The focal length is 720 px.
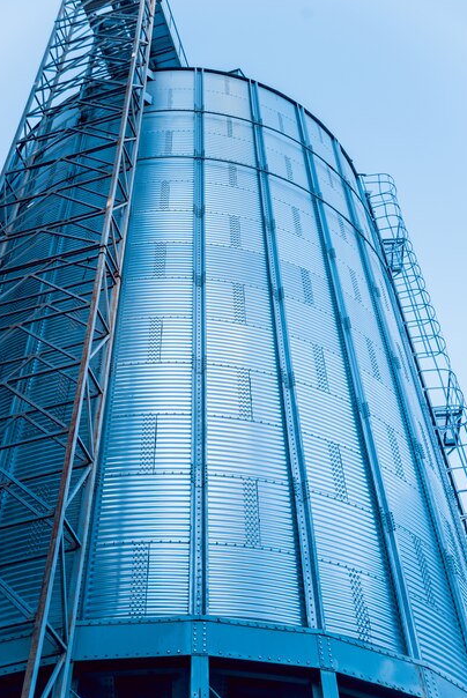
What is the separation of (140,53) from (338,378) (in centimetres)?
1216

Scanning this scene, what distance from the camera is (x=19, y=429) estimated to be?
12.5 m

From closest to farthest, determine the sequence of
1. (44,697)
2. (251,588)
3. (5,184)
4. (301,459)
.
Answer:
(44,697) < (251,588) < (301,459) < (5,184)

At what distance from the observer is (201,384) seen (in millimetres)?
12732

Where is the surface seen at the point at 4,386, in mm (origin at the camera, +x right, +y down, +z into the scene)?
(-3954, 647, 12330)

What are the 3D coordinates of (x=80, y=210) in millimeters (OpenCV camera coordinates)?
(-3571, -3221, 16697)

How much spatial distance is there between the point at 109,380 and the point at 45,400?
1.19 m

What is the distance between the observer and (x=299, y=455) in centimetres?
1234

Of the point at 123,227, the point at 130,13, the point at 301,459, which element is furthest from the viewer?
the point at 130,13

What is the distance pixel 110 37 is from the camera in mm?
22019

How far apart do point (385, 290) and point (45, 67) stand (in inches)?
482

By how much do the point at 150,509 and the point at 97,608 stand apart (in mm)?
1700

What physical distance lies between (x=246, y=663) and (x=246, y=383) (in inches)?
195

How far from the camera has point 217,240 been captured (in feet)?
51.0

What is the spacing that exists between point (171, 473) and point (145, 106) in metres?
12.2

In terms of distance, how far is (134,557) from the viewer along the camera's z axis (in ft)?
34.4

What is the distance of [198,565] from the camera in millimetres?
10470

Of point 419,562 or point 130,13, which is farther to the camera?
point 130,13

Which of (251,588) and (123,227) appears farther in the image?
(123,227)

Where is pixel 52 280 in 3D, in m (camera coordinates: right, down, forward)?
(-3.82, -1.45, 15.12)

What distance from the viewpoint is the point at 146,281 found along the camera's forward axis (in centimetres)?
1447

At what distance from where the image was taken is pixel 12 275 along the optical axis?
54.2 feet

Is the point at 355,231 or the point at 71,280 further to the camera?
the point at 355,231
